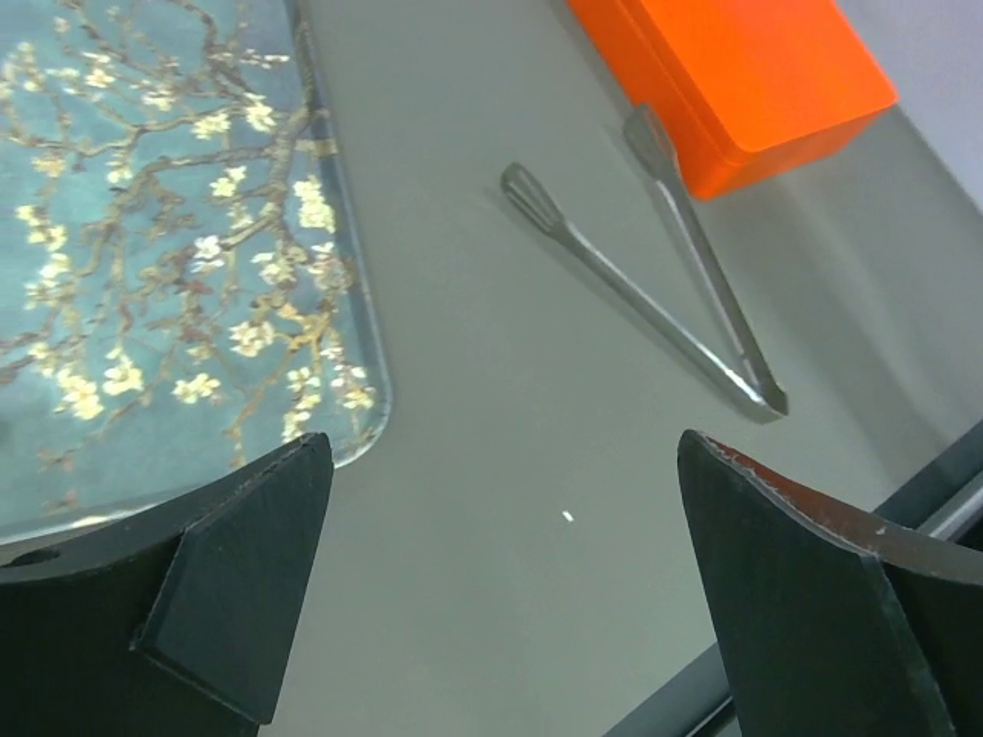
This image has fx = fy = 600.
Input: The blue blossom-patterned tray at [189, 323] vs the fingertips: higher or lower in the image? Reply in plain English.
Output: The blue blossom-patterned tray at [189, 323] is higher in the image.
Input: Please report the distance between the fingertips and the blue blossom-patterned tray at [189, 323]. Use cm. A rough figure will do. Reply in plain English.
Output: The distance separating the blue blossom-patterned tray at [189, 323] from the fingertips is 29 centimeters.
